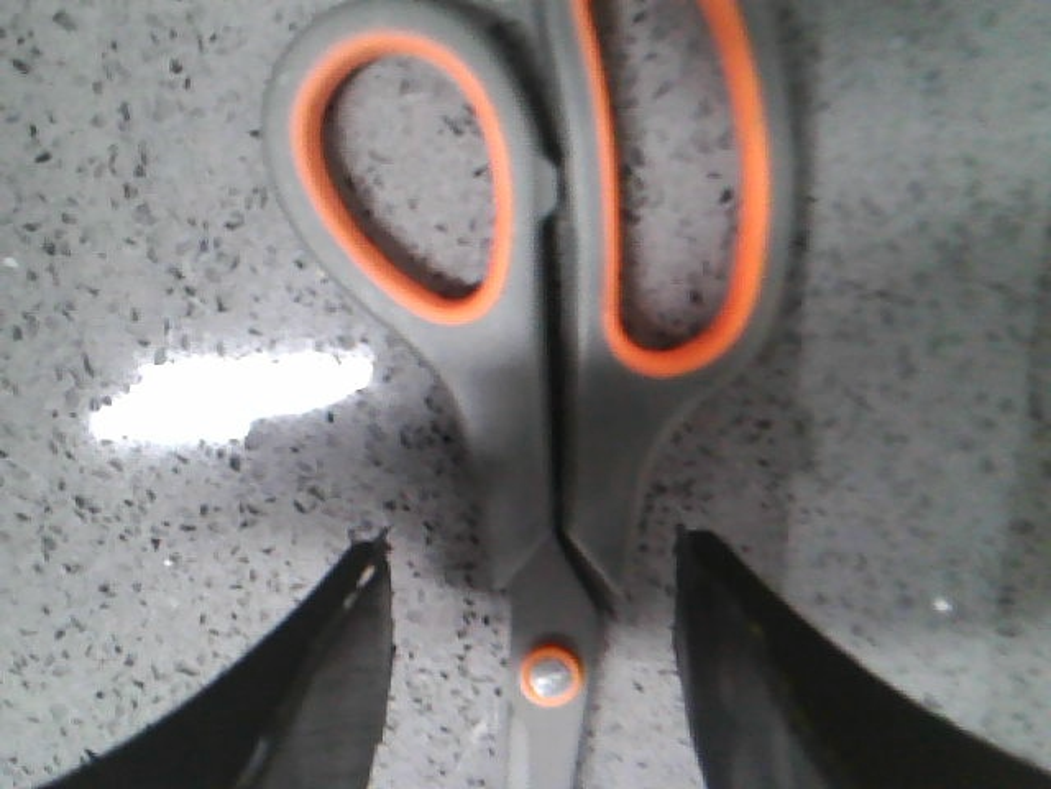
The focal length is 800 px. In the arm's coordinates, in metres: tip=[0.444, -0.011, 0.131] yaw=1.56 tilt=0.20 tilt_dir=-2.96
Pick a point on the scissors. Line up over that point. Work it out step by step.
Scissors: pixel (567, 403)
Spot straight below the gripper: (538, 558)
Offset right in the image ≈ 0.006 m
Offset up in the image ≈ 0.025 m
Image right, in the arm's axes = (cos(yaw), sin(yaw)) = (cos(1.56), sin(1.56)) = (0.011, 1.000)
Image up, in the arm's axes = (-sin(yaw), cos(yaw)) = (-1.000, 0.011)
Move = offset right × image right + offset up × image up = 0.006 × (0.011, 1.000) + 0.025 × (-1.000, 0.011) = (-0.025, 0.006) m
New position = tip + move = (0.444, -0.011) + (-0.025, 0.006) = (0.419, -0.005) m
Distance to move = √((-0.025)² + 0.006²) = 0.026 m
Lined up before the move (within 0.02 m)? 0.026 ≥ 0.02, so no
